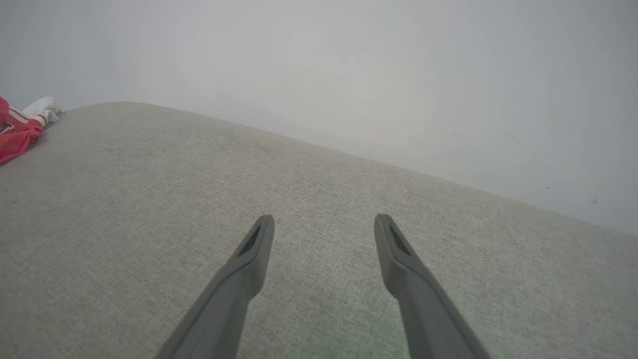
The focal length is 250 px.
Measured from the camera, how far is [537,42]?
11.45 inches

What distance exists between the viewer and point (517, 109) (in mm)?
336

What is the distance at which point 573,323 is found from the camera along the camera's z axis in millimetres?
136

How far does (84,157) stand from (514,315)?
1.309ft

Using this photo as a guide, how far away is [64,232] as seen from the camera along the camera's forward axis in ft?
0.564

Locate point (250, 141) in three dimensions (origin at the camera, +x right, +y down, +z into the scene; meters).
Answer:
(-0.084, -0.047, 0.312)

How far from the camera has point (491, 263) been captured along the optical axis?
170 millimetres

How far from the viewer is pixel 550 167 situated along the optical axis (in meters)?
0.353

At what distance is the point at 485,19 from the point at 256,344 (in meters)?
0.412

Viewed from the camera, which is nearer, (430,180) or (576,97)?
(430,180)

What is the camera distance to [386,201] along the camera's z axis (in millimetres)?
220

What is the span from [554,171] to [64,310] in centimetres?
54.2

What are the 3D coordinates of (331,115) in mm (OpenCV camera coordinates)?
(26, -116, 458)

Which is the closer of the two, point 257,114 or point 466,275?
point 466,275

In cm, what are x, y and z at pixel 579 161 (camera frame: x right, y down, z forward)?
(36.8, -2.4, 33.3)

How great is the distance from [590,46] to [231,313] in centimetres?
44.4

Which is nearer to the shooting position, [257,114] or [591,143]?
[591,143]

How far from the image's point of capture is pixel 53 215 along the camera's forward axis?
186 millimetres

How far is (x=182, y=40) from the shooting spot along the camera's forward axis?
515 millimetres

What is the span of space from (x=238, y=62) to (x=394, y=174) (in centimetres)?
39.3

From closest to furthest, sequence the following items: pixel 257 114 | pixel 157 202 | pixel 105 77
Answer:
pixel 157 202, pixel 257 114, pixel 105 77

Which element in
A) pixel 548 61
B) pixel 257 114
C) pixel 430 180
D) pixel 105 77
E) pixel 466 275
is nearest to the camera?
pixel 466 275

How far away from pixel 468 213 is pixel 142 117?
44.8cm
